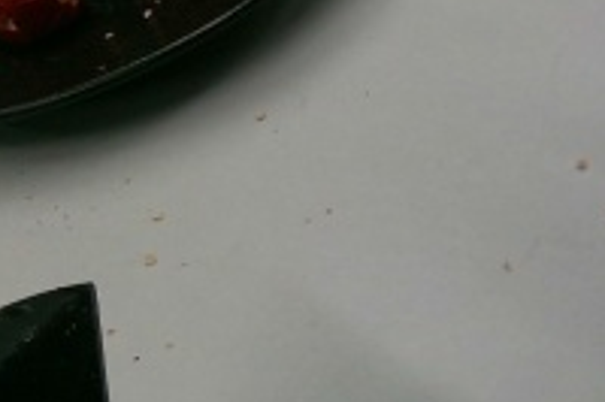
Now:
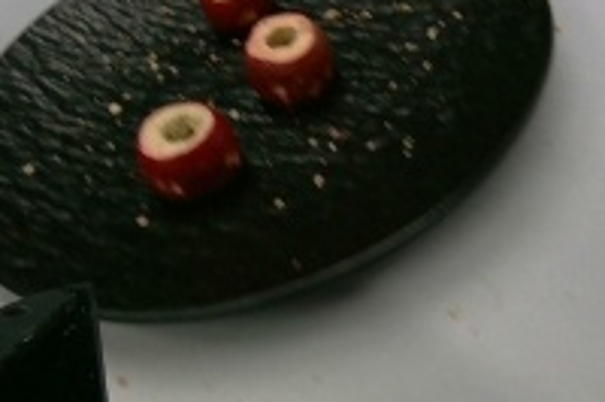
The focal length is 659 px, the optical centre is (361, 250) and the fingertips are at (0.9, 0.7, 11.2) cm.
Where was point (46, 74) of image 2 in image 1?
out of view
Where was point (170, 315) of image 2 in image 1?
out of view
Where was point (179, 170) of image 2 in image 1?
[8, 3]
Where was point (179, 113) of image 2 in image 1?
out of view
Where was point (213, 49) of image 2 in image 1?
out of view
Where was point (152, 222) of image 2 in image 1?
out of view
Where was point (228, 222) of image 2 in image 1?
[59, 55]
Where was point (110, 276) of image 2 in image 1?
out of view
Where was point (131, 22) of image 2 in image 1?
out of view
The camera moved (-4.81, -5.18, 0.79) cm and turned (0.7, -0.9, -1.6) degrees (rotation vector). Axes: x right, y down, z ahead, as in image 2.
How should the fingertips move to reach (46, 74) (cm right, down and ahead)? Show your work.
Same point in image 1: out of view, so can't triangulate
Depth ≈ 25.5 cm
Right of the camera = (x - centre x) * depth / focal length = (46 - 361) * 25.5 / 659 = -12.2 cm
Down from the camera = (y - centre y) * depth / focal length = (74 - 250) * 25.5 / 659 = -6.8 cm
Offset = (right, down, depth) - fingertips = (-12.2, -6.8, 25.5) - (0.9, 0.7, 11.2) = (-13.1, -7.5, 14.3) cm
Is that point where the fingertips would close? no
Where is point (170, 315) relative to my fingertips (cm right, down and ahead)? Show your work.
Same point in image 1: out of view, so can't triangulate
Depth ≈ 16.5 cm
Right of the camera = (x - centre x) * depth / focal length = (170 - 361) * 16.5 / 659 = -4.8 cm
Down from the camera = (y - centre y) * depth / focal length = (315 - 250) * 16.5 / 659 = 1.6 cm
Offset = (right, down, depth) - fingertips = (-4.8, 1.6, 16.5) - (0.9, 0.7, 11.2) = (-5.7, 0.9, 5.3) cm
Is that point where the fingertips would close? no
